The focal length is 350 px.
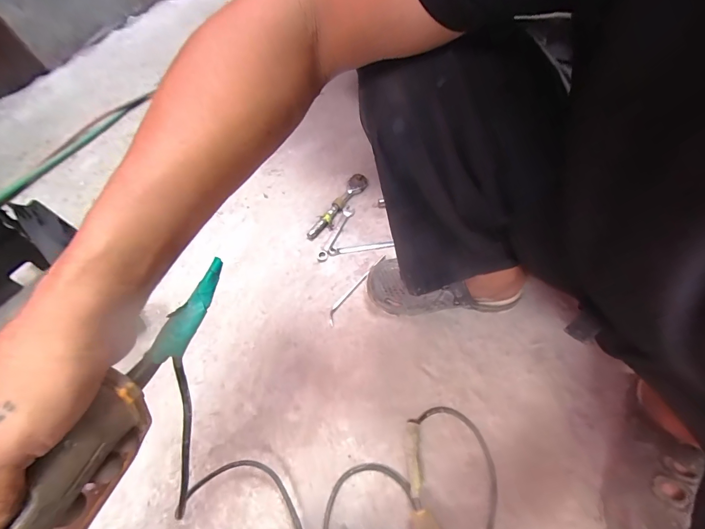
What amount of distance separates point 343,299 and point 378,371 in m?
0.136

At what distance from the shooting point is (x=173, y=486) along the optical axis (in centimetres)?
46.0

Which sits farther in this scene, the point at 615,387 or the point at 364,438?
the point at 615,387

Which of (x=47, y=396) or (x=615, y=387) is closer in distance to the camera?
(x=47, y=396)

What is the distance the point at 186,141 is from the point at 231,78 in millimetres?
51

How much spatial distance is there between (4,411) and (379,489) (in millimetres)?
430

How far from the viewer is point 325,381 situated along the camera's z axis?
543 millimetres

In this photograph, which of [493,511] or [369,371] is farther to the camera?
[369,371]

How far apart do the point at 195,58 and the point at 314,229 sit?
46.8 centimetres

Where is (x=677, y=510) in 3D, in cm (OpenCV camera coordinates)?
(38.6, 29.1, 41.9)

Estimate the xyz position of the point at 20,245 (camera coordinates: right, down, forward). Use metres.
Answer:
(-0.525, -0.030, 0.559)

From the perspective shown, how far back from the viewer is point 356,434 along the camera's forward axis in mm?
504

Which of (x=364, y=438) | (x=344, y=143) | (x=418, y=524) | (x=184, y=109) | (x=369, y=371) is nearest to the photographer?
(x=184, y=109)

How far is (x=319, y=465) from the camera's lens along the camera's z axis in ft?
1.569

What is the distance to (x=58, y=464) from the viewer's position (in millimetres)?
185

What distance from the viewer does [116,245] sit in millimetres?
184

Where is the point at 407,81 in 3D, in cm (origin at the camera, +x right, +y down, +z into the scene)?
(3.9, -13.1, 25.2)

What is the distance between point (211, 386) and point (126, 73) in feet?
3.013

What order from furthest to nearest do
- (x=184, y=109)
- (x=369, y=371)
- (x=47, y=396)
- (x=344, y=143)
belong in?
(x=344, y=143), (x=369, y=371), (x=184, y=109), (x=47, y=396)

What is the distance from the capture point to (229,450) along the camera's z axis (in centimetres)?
48.4

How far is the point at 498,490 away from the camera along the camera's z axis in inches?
18.18

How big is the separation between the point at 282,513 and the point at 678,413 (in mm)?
453

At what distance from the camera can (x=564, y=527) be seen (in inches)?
17.49
